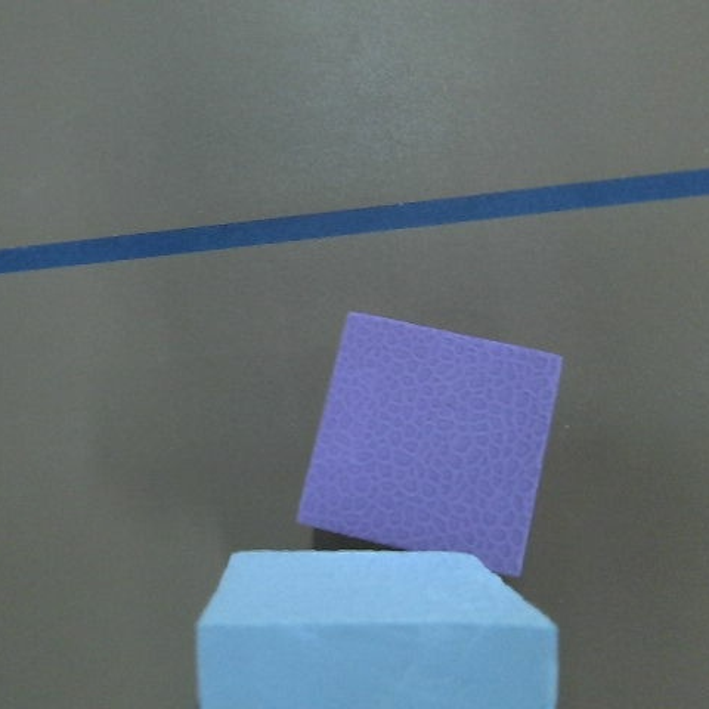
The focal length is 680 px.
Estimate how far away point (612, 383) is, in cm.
24.5
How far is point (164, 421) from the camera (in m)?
0.257
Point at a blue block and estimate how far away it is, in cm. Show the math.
Location: (375, 634)
Edges: (197, 629), (557, 629)
Size in pixels = 557 - 197 = 360 px
Actual size ≈ 5.8 cm
Distance from the camera = focal length × actual size / size in pixels = 680 × 5.8 / 360 = 11.0 cm
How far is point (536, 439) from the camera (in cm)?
18.4
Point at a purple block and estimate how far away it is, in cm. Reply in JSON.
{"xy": [433, 439], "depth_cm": 18.6}
